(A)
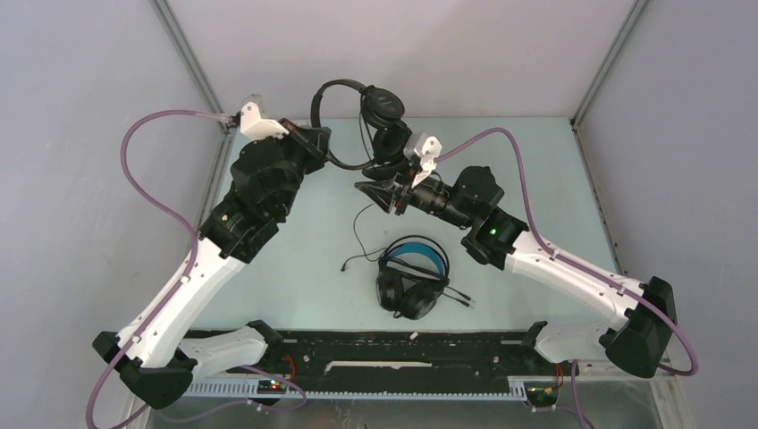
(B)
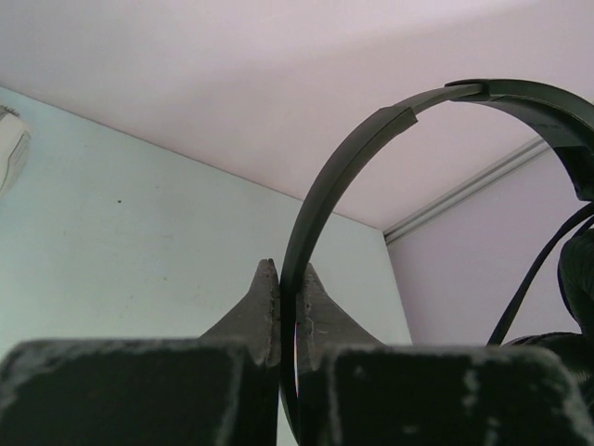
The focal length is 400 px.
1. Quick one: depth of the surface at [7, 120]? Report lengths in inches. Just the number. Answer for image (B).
17.5
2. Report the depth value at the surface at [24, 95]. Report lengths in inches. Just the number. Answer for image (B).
22.9
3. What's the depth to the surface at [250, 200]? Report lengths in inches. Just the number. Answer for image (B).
30.9
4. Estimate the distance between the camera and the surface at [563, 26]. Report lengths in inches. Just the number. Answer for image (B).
23.6
